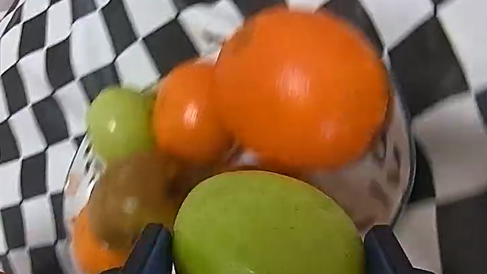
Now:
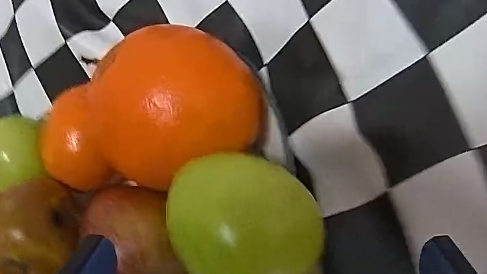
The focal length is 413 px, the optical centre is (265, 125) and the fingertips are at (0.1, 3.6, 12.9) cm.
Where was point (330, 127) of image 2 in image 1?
[451, 115]
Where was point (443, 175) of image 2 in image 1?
out of view
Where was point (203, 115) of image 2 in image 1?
[336, 100]
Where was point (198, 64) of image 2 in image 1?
[332, 51]
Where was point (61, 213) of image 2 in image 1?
[177, 184]
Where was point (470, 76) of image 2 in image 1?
out of view
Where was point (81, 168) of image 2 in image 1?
[198, 141]
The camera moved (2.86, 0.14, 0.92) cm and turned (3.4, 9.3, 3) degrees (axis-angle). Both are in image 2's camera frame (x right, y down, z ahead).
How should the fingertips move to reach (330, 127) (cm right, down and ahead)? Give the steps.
Same point in image 1: (451, 115)
Lens distortion: too large to triangulate
Depth: about 18.3 cm
Right of the camera = (x - centre x) * depth / focal length = (330 - 265) * 18.3 / 413 = 2.9 cm
Down from the camera = (y - centre y) * depth / focal length = (127 - 125) * 18.3 / 413 = 0.1 cm
Offset = (right, down, depth) - fingertips = (2.9, 0.1, 18.3) - (0.1, 3.6, 12.9) = (2.8, -3.5, 5.4) cm
Between the fingers? no
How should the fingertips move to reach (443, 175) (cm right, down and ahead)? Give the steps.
Same point in image 1: out of view, so can't triangulate
Depth: about 14.1 cm
Right of the camera: about 6.5 cm
Down from the camera: about 1.8 cm
Offset = (right, down, depth) - fingertips = (6.5, 1.8, 14.1) - (0.1, 3.6, 12.9) = (6.4, -1.8, 1.2) cm
Between the fingers? no
